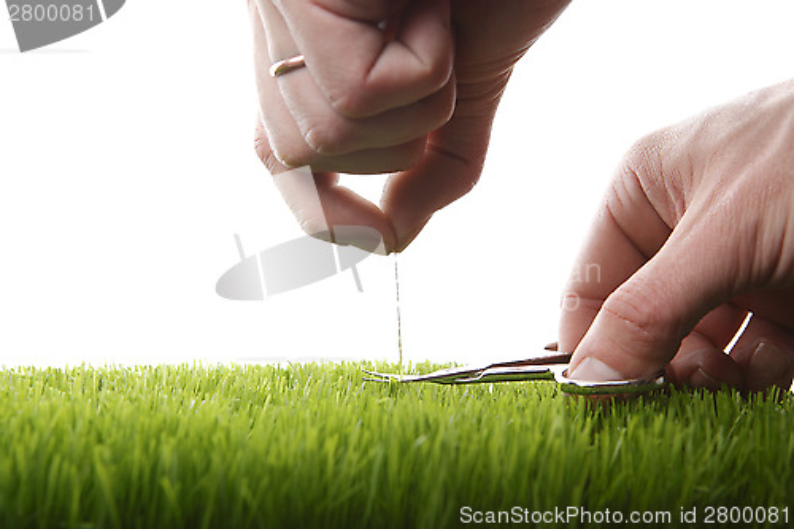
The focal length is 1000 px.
Question: Give an estimate of the overall length of the nail scissors.
Answer: 9.0 centimetres

